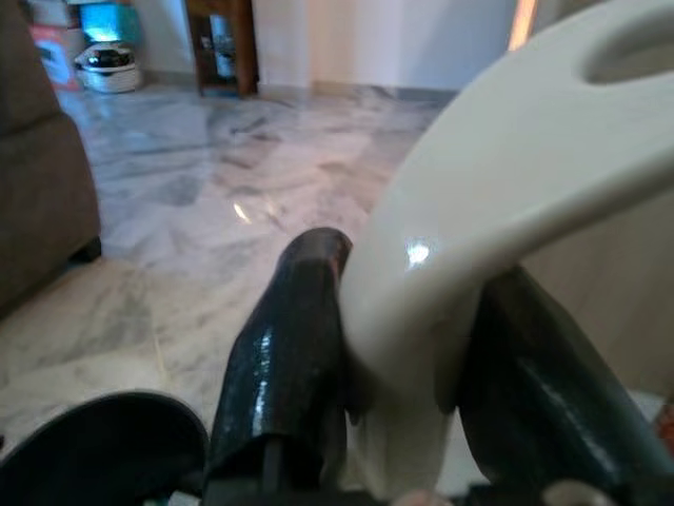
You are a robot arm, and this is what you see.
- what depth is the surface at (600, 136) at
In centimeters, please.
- About 6.5 centimetres.
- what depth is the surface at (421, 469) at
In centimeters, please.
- About 8.6 centimetres.
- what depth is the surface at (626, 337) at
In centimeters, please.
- About 89.0 centimetres.
